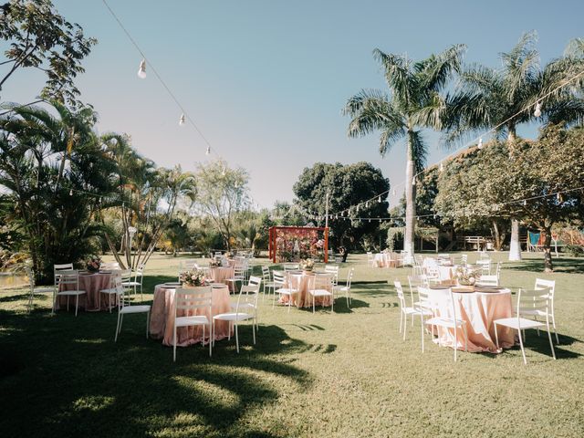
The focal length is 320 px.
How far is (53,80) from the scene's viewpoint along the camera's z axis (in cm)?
885

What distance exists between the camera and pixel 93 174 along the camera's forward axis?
38.9 feet

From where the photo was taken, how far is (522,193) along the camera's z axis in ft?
48.2

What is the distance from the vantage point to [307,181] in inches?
1410

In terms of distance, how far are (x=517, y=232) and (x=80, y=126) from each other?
78.7 ft

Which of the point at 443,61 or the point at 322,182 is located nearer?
the point at 443,61

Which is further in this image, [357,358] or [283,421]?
[357,358]

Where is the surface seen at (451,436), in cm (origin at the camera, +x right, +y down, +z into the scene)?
(146, 199, 294)

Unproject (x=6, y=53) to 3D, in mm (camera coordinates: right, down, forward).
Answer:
(-6915, -4016, 7809)

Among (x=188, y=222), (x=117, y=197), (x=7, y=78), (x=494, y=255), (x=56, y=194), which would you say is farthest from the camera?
(x=188, y=222)

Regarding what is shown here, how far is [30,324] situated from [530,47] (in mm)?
24192

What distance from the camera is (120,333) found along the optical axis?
595 centimetres

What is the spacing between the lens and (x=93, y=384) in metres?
3.84

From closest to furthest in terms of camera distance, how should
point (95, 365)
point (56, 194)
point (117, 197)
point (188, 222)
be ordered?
1. point (95, 365)
2. point (56, 194)
3. point (117, 197)
4. point (188, 222)

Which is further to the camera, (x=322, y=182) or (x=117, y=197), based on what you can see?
(x=322, y=182)

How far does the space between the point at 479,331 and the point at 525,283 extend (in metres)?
9.37

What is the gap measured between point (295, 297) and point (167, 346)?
158 inches

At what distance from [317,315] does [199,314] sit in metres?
3.16

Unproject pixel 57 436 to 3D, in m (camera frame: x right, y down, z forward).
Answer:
(-2.08, 1.93, 2.86)

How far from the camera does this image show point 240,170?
27469 mm

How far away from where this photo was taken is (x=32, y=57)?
8203mm

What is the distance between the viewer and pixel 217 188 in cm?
2709

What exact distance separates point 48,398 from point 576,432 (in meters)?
5.30
